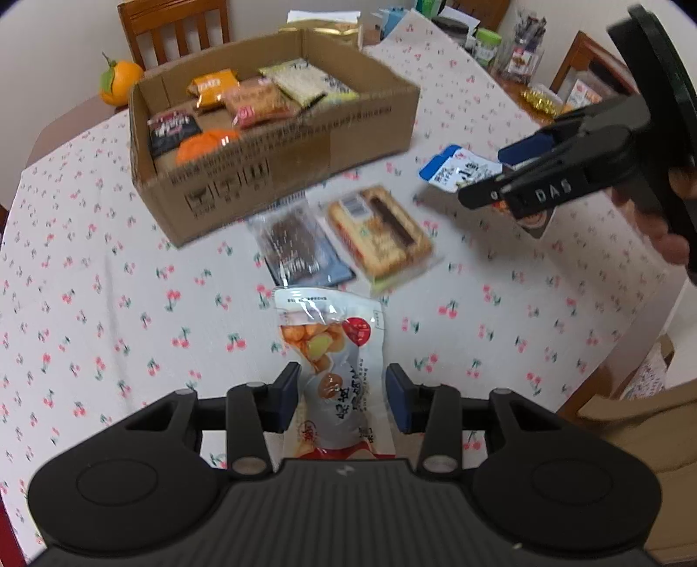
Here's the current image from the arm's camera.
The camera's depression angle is 61 deg.
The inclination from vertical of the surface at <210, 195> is 0 deg.
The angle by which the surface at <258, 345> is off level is 0 deg.
